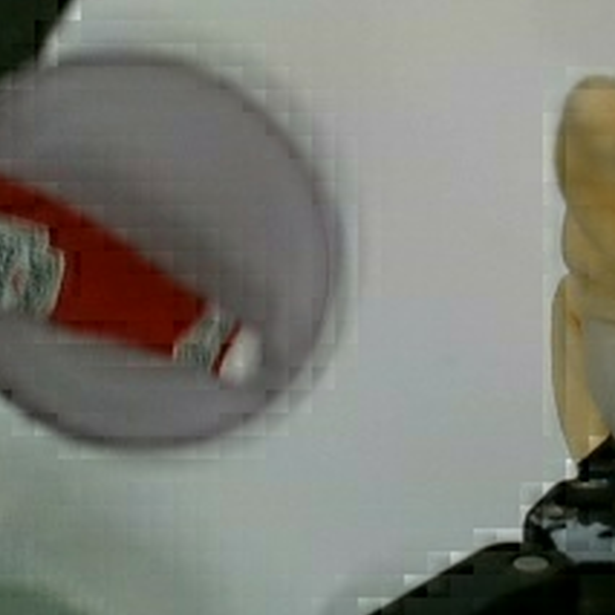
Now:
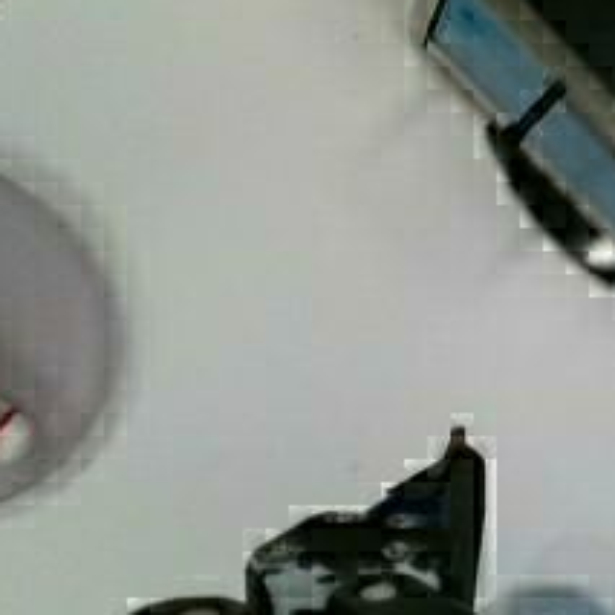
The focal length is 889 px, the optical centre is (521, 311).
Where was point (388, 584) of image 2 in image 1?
on the gripper
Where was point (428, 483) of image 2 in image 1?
on the gripper
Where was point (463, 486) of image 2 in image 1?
on the gripper
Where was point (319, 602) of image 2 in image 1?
on the gripper
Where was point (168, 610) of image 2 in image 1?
on the gripper
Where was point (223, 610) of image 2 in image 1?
on the gripper
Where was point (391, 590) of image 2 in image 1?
on the gripper
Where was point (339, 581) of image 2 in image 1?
on the gripper
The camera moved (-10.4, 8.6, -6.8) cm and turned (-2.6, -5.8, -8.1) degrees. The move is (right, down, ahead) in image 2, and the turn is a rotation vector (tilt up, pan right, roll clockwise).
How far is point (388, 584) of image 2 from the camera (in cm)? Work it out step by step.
Same point in image 1: it moves with the camera, so can't triangulate
Depth ≈ 10.3 cm
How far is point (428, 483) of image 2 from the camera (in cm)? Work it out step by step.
Same point in image 1: it moves with the camera, so can't triangulate
Depth ≈ 13.5 cm
